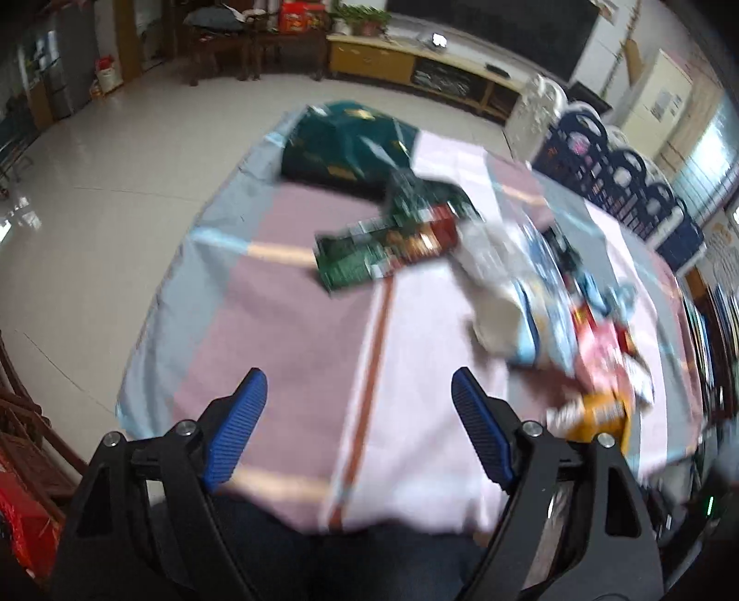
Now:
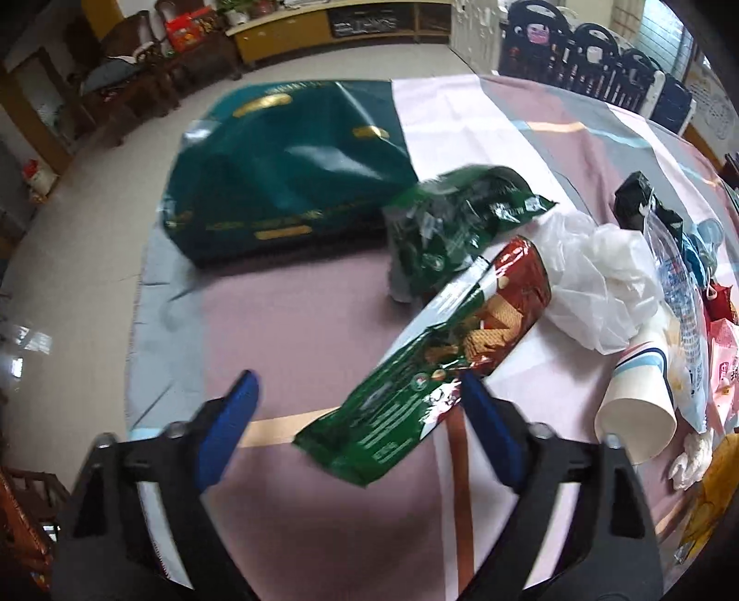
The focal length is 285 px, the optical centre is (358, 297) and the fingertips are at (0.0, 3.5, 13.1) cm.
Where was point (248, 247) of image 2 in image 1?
[318, 172]
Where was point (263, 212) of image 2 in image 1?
[336, 158]
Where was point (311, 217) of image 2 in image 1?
[357, 171]
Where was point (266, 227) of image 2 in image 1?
[335, 166]
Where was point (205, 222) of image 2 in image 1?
[305, 151]
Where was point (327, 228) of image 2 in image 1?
[362, 180]
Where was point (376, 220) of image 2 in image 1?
[385, 184]
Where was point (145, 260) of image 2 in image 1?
[246, 159]
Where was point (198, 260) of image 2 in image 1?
[284, 169]
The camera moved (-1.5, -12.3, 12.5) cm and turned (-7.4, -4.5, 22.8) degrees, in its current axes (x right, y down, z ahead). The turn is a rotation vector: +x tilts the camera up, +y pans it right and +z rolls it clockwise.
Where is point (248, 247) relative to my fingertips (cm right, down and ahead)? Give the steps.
Match in image 1: (318, 172)
Lens distortion: too large to triangulate
Depth ≈ 15.4 cm
Right of the camera ≈ -6.3 cm
Down from the camera ≈ -2.9 cm
From the fingertips = (right, down, depth) − fingertips = (-6.3, -2.9, 15.4) − (0.0, 3.5, 13.1) = (-6.3, -6.4, 2.3) cm
Would closing now pinch that exact spot? no
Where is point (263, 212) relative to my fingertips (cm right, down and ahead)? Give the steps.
Match in image 1: (336, 158)
Lens distortion: too large to triangulate
Depth ≈ 13.8 cm
Right of the camera ≈ -5.0 cm
Down from the camera ≈ -4.4 cm
From the fingertips = (right, down, depth) − fingertips = (-5.0, -4.4, 13.8) − (0.0, 3.5, 13.1) = (-5.0, -7.9, 0.7) cm
Would closing now pinch that exact spot? no
